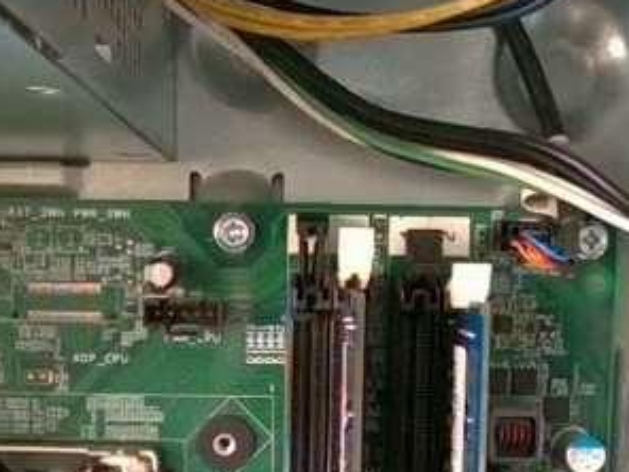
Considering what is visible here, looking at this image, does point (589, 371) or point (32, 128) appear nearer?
point (32, 128)

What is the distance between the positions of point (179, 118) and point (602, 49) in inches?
3.61

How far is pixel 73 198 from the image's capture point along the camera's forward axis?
172 millimetres

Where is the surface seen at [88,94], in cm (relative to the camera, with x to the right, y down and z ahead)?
(-2.8, -1.7, 10.6)

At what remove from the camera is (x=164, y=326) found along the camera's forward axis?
17.0 cm

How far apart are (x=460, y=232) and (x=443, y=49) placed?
0.041 meters

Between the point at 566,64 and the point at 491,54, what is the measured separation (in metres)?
0.016

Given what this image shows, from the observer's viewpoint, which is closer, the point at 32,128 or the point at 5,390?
the point at 32,128

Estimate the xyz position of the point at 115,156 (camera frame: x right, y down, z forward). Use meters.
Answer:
(-0.041, -0.016, 0.174)

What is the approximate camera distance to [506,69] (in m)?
0.186

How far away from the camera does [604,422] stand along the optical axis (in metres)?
0.173

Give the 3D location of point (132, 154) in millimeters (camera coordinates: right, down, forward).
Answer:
(-36, -16, 169)

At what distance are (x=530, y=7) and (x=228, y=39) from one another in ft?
0.183

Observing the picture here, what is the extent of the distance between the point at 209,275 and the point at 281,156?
1.21 inches

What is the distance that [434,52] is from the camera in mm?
185

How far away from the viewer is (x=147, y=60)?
14.6cm

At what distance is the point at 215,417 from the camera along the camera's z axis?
0.558ft

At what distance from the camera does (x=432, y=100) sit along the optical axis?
7.28 inches

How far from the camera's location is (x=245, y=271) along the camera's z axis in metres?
0.172

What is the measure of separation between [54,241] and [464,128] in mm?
86
